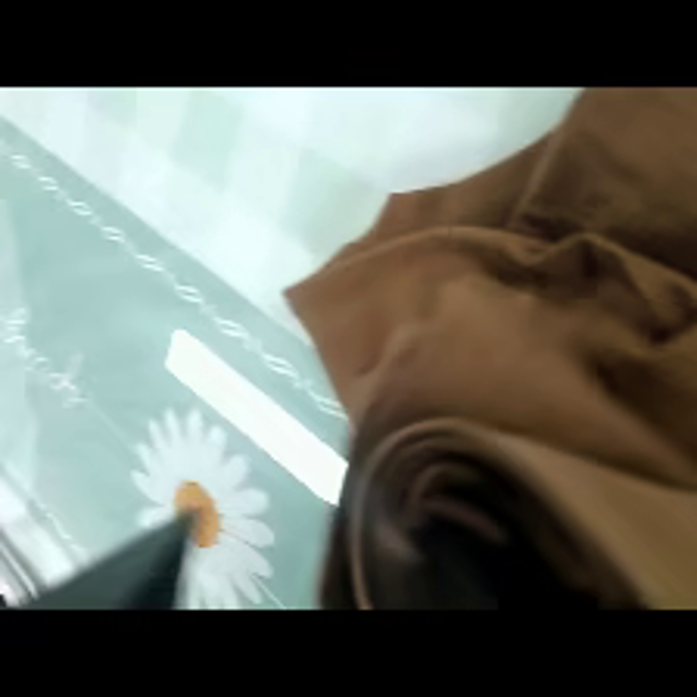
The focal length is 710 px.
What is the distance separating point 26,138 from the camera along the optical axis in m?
0.463

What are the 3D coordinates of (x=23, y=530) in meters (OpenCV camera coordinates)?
(-0.234, 0.120, 0.598)

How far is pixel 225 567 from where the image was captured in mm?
412

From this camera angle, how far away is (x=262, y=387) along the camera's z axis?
356 millimetres

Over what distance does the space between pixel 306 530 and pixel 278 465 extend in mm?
35

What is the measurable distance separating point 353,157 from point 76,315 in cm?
24.8

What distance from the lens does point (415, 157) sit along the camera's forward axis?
27.0 centimetres

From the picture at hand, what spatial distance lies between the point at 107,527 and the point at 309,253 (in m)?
0.278

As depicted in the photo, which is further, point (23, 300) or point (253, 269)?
point (23, 300)

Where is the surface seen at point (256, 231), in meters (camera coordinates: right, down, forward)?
(-0.022, -0.073, 0.336)

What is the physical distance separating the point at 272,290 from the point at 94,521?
25.9 cm

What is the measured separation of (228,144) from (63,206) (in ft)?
0.525

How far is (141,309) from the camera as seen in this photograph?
0.415 meters

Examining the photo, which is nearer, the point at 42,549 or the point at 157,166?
the point at 157,166

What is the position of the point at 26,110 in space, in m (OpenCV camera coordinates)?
(-0.174, -0.175, 0.451)

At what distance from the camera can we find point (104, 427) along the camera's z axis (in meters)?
0.472

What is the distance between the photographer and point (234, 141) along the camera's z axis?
13.11 inches

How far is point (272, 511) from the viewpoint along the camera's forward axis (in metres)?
0.371

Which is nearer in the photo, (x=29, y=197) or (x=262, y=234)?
(x=262, y=234)

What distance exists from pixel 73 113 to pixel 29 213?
3.57 inches

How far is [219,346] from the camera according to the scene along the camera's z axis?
37.3 centimetres
